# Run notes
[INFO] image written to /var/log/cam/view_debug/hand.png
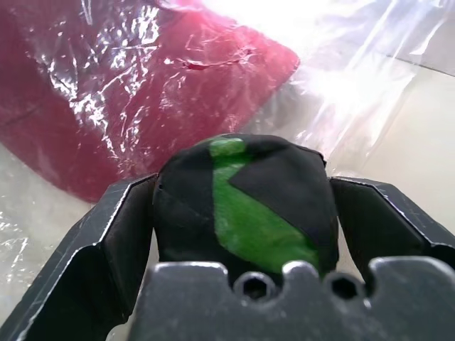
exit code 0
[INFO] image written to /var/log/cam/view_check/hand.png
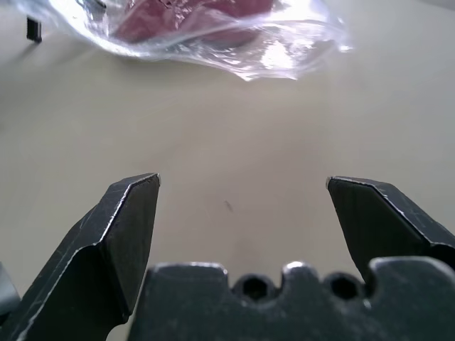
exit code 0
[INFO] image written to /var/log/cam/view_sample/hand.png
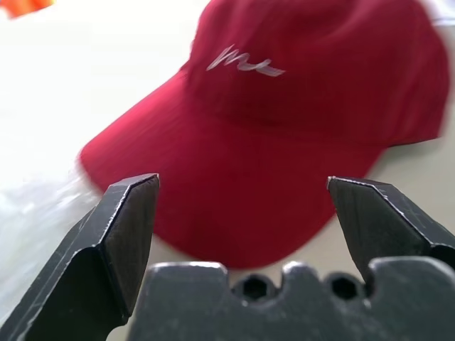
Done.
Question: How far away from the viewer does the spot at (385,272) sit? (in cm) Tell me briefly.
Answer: 5.1 cm from the camera.

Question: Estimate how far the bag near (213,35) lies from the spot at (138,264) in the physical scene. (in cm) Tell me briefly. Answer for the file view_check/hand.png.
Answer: Estimated: 23.0 cm.

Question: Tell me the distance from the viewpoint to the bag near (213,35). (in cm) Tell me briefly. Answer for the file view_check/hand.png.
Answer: 25.1 cm, roughly.

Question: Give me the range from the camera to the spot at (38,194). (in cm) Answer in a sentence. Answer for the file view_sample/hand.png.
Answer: The spot at (38,194) sits about 17.4 cm away.

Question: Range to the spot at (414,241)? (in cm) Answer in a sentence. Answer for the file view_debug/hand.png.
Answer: I'd say 6.3 cm.

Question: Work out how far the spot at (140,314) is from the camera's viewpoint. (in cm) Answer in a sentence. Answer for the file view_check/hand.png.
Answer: It's roughly 4.6 cm from the lens.

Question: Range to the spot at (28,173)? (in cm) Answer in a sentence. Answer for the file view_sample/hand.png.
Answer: The depth is 18.9 cm.

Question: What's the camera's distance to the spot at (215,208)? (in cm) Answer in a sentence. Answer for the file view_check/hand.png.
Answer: The spot at (215,208) sits about 15.5 cm away.

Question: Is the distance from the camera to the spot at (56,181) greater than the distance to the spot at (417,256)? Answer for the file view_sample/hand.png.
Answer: Yes

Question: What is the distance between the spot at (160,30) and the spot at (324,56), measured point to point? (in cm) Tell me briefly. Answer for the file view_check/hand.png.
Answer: Best guess: 14.9 cm.

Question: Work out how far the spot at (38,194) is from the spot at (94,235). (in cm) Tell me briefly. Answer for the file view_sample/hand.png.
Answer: 14.3 cm

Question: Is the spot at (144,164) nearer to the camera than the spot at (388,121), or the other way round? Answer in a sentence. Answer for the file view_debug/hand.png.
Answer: The spot at (144,164) is closer to the camera.

